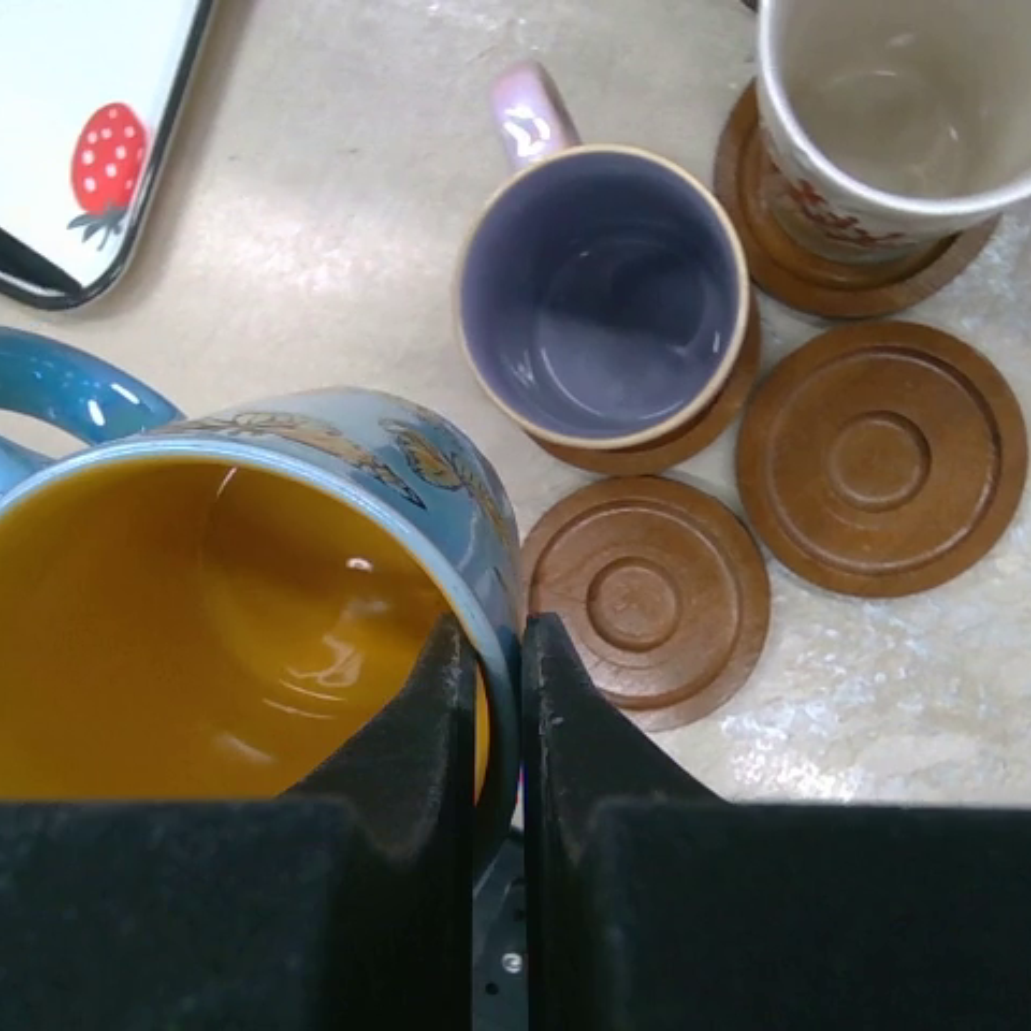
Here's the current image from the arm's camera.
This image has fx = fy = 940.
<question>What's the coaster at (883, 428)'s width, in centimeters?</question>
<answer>10.9</answer>
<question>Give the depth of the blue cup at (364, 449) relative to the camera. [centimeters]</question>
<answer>13.9</answer>
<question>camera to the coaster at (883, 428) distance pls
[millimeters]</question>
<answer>368</answer>
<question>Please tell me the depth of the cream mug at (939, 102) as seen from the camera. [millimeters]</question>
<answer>343</answer>
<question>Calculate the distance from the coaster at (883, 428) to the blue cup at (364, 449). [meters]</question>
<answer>0.286</answer>
